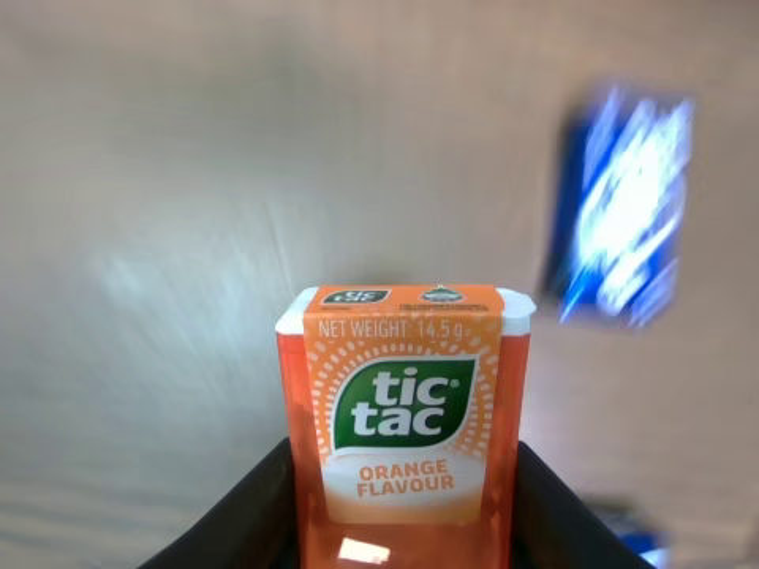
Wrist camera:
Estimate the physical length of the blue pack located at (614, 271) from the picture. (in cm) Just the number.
10.3
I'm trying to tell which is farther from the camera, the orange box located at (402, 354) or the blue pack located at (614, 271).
blue pack
